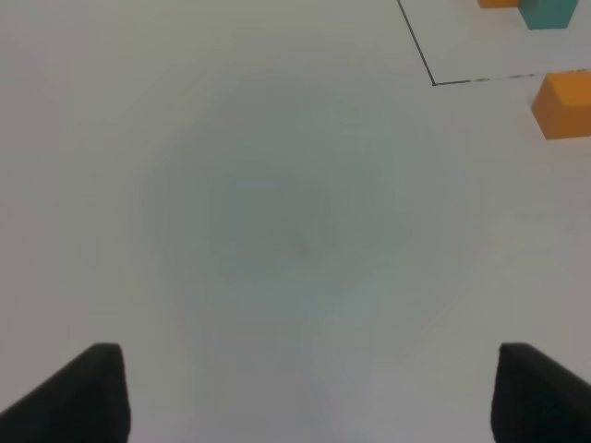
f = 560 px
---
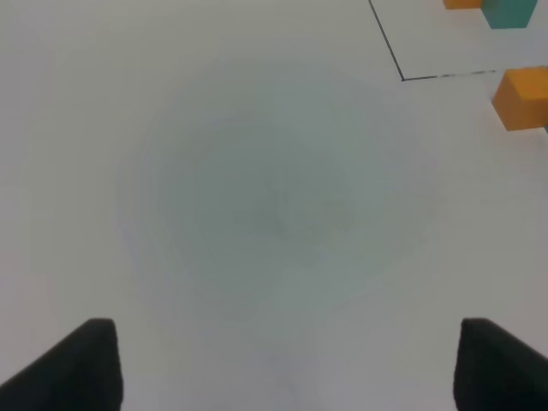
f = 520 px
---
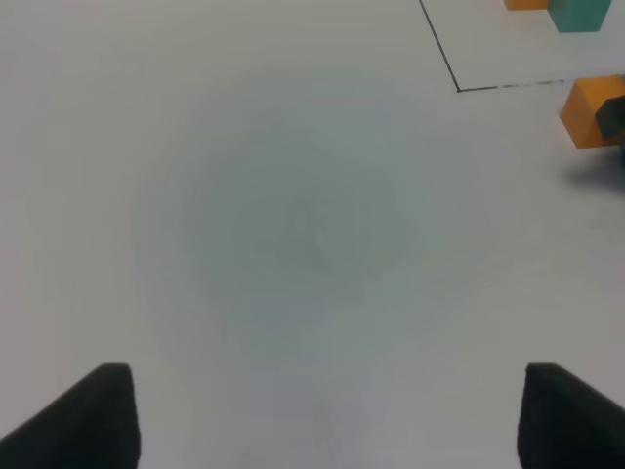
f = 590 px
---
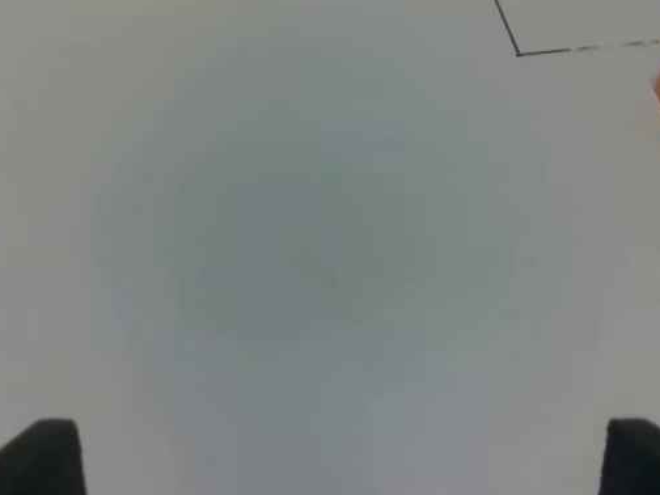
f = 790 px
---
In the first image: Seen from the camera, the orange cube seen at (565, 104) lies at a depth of 46.1 centimetres.
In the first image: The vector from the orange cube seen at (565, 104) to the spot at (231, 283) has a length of 30.6 centimetres.
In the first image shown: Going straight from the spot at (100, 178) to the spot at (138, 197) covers 3.8 centimetres.
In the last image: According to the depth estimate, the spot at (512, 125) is 49.0 centimetres from the camera.
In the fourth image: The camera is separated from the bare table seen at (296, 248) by 43.3 centimetres.
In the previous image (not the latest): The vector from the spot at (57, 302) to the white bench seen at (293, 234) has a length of 16.6 centimetres.
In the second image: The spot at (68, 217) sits 42.6 centimetres from the camera.
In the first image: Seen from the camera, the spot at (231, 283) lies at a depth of 40.0 centimetres.
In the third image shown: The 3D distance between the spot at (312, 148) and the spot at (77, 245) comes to 19.4 centimetres.
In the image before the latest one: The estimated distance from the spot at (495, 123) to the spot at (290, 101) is 17.5 centimetres.
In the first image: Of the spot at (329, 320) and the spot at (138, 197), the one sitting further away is the spot at (138, 197).
